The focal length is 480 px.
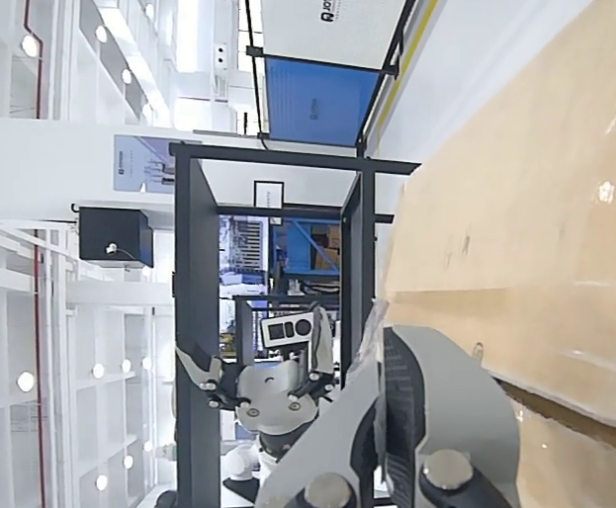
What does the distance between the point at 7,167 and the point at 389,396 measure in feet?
12.53

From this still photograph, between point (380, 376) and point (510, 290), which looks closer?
point (380, 376)

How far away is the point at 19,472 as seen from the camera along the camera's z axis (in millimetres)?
4432

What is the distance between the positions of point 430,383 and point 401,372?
0.01 metres

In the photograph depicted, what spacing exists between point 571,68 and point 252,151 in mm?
814

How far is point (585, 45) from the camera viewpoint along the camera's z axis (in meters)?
0.14

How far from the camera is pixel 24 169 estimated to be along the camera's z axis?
3405 millimetres

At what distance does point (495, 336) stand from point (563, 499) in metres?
0.06

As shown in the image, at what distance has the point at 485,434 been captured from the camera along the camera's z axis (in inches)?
3.44

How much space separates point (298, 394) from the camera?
1.400ft

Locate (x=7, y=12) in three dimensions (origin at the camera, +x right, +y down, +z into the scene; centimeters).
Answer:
(-246.7, -195.2, 465.8)

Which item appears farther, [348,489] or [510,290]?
[510,290]

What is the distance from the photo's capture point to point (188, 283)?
89.8 centimetres

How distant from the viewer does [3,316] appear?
4512 millimetres

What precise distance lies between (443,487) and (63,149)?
3745mm

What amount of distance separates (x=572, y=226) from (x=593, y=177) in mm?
15

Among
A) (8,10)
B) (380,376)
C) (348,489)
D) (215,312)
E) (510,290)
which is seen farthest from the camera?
(8,10)

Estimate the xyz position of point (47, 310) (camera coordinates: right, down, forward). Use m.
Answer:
(-2.296, 0.565, 4.647)

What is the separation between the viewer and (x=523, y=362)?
146 mm

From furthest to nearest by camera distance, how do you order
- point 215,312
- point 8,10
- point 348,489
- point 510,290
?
point 8,10 → point 215,312 → point 510,290 → point 348,489

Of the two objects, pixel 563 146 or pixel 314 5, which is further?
pixel 314 5

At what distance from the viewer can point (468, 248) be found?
21.9 centimetres

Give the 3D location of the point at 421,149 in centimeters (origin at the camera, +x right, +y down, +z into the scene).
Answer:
(67.1, -60.5, 301.9)
